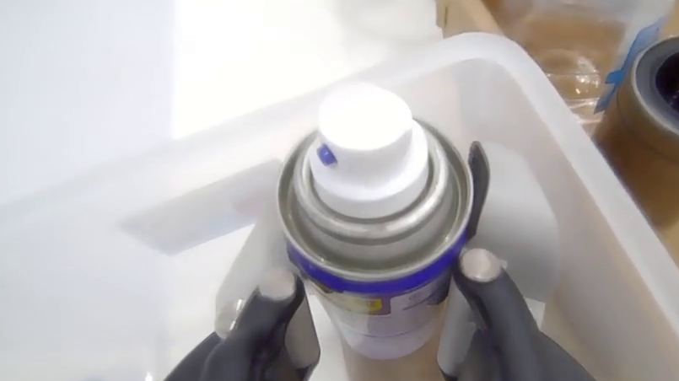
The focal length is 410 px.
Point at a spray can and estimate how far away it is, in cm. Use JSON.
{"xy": [374, 194], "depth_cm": 7.6}
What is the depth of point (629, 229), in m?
0.095
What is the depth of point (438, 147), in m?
0.088
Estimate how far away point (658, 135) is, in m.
0.128
